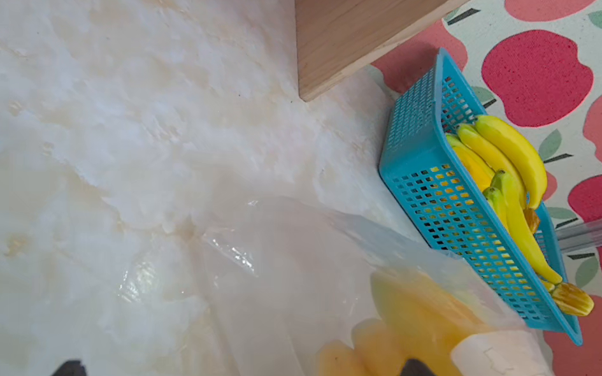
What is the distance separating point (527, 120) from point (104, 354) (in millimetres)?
781

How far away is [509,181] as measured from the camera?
58.3 centimetres

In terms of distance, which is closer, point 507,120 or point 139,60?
point 139,60

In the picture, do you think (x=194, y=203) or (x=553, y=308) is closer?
(x=194, y=203)

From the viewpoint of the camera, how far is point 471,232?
577mm

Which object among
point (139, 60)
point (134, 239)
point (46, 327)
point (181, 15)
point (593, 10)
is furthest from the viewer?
point (593, 10)

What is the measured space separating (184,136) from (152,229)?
0.083 meters

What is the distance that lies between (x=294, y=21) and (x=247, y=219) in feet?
1.009

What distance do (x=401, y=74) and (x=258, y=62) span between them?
372 millimetres

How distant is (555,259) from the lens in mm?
723

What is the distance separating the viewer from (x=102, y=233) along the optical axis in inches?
9.88

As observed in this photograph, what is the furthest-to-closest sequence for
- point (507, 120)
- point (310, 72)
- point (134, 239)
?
point (507, 120), point (310, 72), point (134, 239)

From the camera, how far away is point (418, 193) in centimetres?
57.5

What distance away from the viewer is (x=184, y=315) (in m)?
0.280

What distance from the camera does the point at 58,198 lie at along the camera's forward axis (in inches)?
9.26

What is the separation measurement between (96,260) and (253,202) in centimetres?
15.3

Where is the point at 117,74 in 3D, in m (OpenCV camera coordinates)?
(-0.137, -0.079, 0.297)

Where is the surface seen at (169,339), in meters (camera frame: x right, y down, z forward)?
(-0.083, 0.087, 0.266)

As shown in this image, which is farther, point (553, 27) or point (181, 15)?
point (553, 27)

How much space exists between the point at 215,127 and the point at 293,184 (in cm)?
10.3

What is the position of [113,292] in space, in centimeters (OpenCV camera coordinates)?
(-11.1, 5.7, 24.6)

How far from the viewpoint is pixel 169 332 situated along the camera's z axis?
0.879ft

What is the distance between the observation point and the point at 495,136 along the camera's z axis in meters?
0.680
